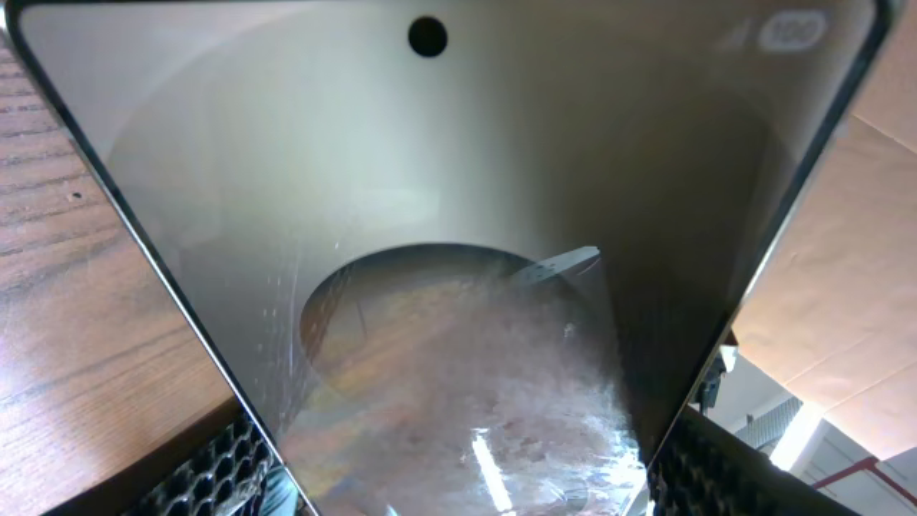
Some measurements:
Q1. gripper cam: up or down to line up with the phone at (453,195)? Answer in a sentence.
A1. From the wrist cam's viewpoint, getting the tool on the phone at (453,195) means going up.

